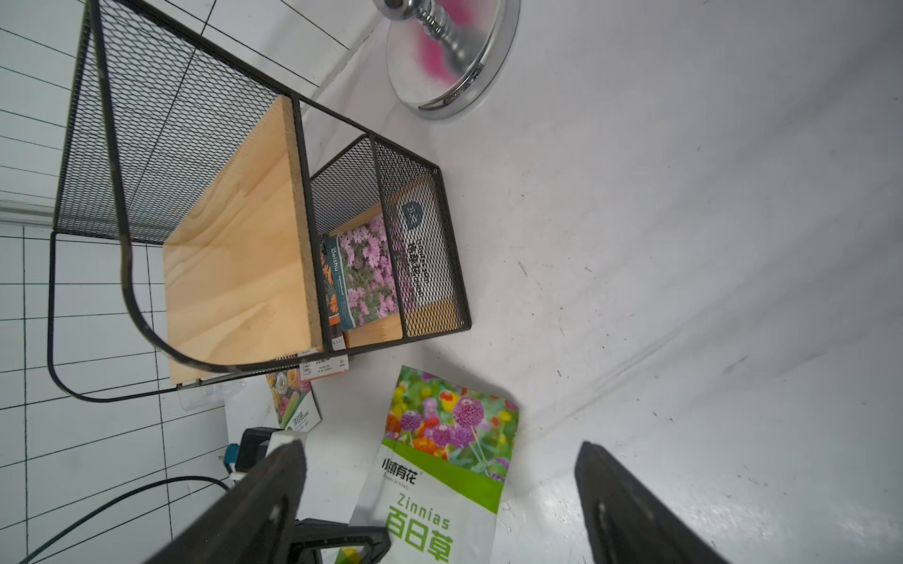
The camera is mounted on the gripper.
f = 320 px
What is the separation between the fingertips and the zinnia seed bag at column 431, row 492?
a: 189 millimetres
b: 330 millimetres
c: 577 millimetres
Answer:
a
